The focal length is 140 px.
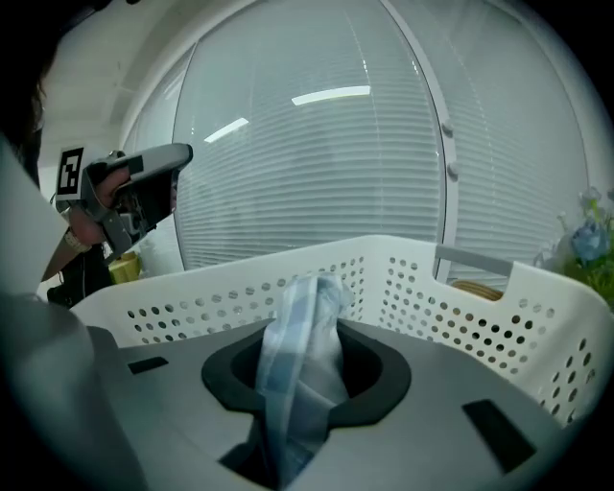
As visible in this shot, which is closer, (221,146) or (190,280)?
(190,280)

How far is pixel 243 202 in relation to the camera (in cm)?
43.2

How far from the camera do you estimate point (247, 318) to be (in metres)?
0.14

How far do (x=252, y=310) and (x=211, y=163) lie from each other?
1.852 feet

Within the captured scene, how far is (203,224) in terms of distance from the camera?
518 millimetres

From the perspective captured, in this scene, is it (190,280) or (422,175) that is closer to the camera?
(190,280)

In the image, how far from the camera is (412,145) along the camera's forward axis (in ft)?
0.83

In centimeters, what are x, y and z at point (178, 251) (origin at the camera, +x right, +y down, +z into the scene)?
(-69.3, 4.0, 62.9)

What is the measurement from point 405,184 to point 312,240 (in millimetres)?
271

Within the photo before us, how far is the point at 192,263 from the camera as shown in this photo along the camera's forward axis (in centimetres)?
61.3

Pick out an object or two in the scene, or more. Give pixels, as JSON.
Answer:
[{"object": "basket", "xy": [451, 297]}, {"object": "checked cloth", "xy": [306, 345]}]

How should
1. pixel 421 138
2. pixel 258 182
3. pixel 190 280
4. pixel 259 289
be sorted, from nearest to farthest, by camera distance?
pixel 190 280 → pixel 259 289 → pixel 421 138 → pixel 258 182

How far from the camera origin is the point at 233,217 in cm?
45.8

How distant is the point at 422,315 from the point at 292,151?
442 millimetres

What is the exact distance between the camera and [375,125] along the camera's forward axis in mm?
269

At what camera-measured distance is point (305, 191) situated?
36.5cm

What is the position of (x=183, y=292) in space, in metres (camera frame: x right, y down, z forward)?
(-0.109, 0.042, 0.101)

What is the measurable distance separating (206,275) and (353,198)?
0.33 metres
